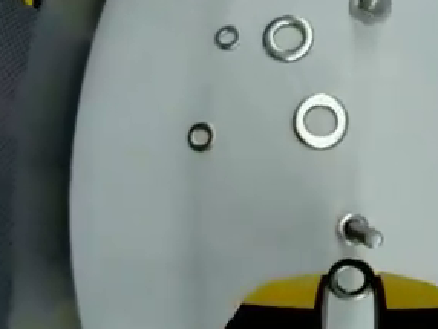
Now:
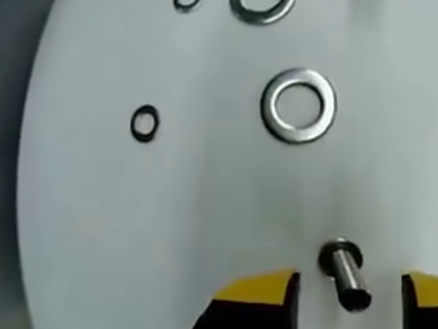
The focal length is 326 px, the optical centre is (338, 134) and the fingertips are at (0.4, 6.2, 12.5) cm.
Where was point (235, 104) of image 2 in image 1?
[270, 122]
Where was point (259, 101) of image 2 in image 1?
[291, 119]
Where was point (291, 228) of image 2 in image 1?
[316, 224]
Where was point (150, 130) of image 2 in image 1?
[205, 142]
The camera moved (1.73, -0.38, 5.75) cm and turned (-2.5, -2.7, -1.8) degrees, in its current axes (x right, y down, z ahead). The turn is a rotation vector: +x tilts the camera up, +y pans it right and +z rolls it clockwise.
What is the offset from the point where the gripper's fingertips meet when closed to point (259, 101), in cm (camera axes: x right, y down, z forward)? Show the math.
Same point in image 1: (291, 119)
Lens distortion: small
Corrected for the turn = (291, 119) rotated by (2.5, 2.7, 1.8) degrees = (307, 104)
Shift in x = 307 - 259 = 48 px
Pixels from centre = 307 - 338 = -31 px
Depth = (focal length * move right - pixels from centre * move ahead) / shift = (326 * 1.73 - (-31) * 5.75) / 48 = (563.98 - (-178.25)) / 48 = 742.23 / 48 = 15.5 cm
Right of the camera = (x - centre x) * depth / focal length = (259 - 338) * 15.5 / 326 = -3.8 cm
Down from the camera = (y - centre y) * depth / focal length = (101 - 134) * 15.5 / 326 = -1.6 cm
From the fingertips = (right, down, depth) - fingertips = (-3.8, -1.6, 15.5) - (0.4, 6.2, 12.5) = (-4.2, -7.8, 3.0) cm
Would closing now pinch that exact spot? no
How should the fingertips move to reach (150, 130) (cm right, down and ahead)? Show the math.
Same point in image 1: (205, 142)
Lens distortion: too large to triangulate
Depth: about 14.6 cm
Right of the camera: about -9.6 cm
Down from the camera: about -0.2 cm
From the fingertips = (right, down, depth) - fingertips = (-9.6, -0.2, 14.6) - (0.4, 6.2, 12.5) = (-10.0, -6.4, 2.1) cm
Would closing now pinch that exact spot? no
